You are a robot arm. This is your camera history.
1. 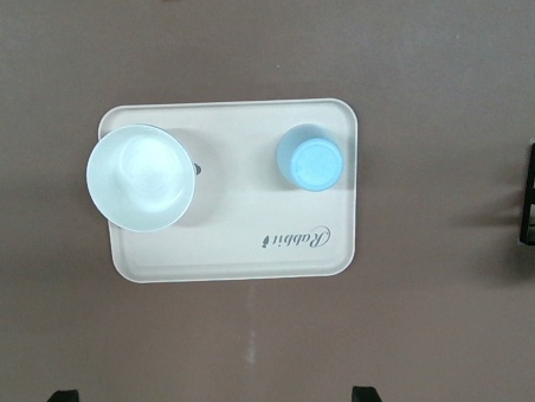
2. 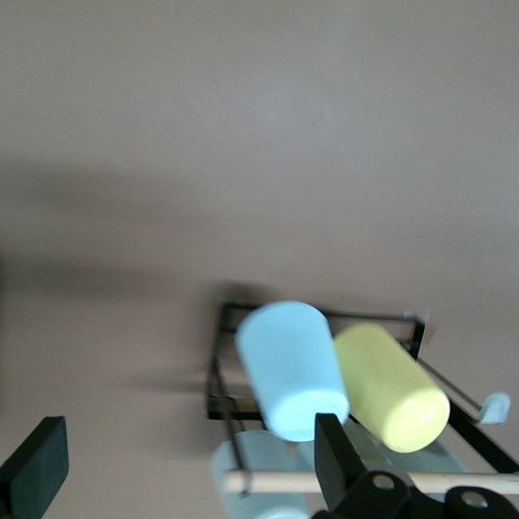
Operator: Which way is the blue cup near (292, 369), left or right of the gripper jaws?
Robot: Right
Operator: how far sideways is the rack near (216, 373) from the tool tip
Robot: 7 millimeters right
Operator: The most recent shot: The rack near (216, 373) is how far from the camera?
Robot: 436 millimeters
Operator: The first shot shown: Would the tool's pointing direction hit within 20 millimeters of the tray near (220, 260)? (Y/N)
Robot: N
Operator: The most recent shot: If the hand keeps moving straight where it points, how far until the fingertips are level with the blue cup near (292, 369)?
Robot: 136 millimeters
